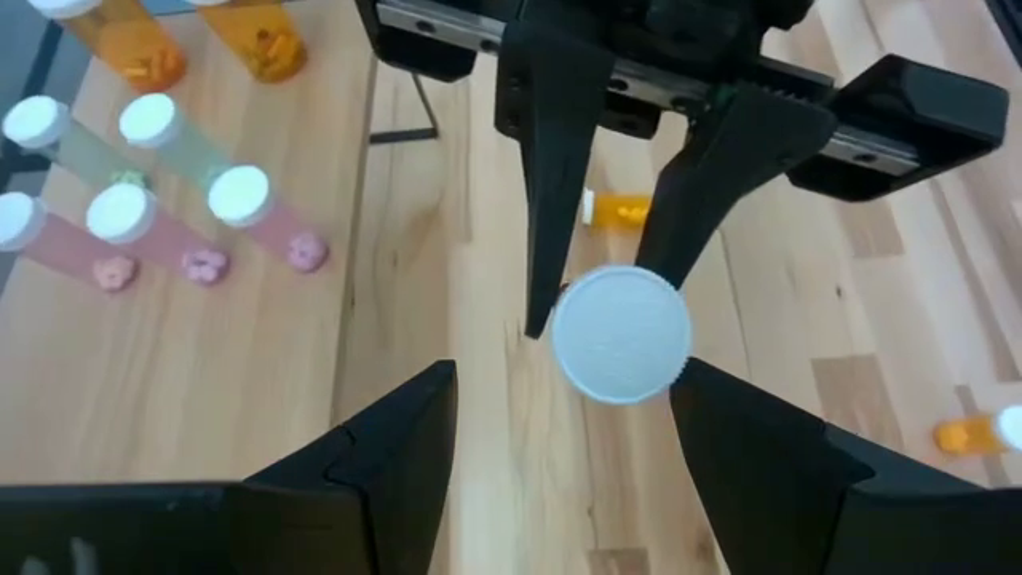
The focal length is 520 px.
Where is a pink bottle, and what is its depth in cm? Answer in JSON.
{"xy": [40, 233], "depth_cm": 22.6}
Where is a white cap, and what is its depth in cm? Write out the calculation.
Position in the image: (623, 325)
Edge pixels: (621, 265), (621, 403)
Apparent size = 403 - 265 = 138 px
True size: about 2.5 cm
Distance from the camera = focal length * true size / apparent size = 520 * 2.5 / 138 = 9.4 cm
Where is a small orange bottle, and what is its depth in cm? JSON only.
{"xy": [249, 23], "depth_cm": 28.2}
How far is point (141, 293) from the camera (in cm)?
27.2
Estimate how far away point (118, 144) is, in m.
0.313
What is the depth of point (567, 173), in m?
0.136
